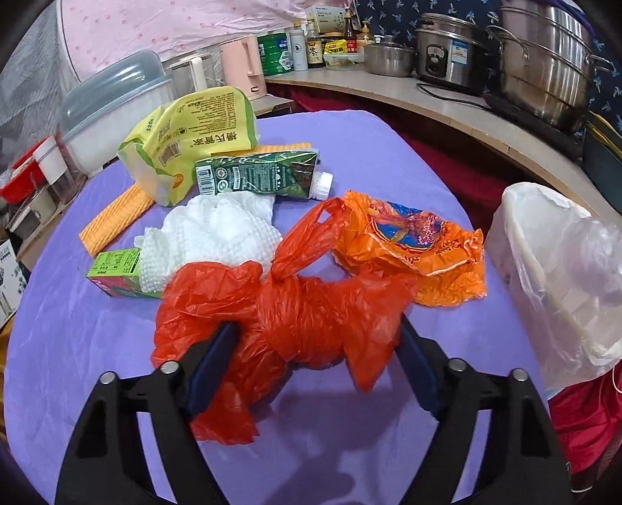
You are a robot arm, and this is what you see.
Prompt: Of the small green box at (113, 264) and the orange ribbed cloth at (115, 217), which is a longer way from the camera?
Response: orange ribbed cloth

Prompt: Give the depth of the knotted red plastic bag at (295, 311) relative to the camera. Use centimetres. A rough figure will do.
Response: 11

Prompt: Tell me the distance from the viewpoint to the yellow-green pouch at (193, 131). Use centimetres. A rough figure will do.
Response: 22

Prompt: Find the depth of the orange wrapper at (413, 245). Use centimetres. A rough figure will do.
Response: 16

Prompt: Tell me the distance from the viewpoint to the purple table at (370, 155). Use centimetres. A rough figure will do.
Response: 29

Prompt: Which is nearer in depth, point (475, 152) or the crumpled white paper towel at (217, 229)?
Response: crumpled white paper towel at (217, 229)

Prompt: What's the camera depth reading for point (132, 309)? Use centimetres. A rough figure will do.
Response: 16

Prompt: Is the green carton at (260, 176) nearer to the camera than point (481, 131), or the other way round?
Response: green carton at (260, 176)

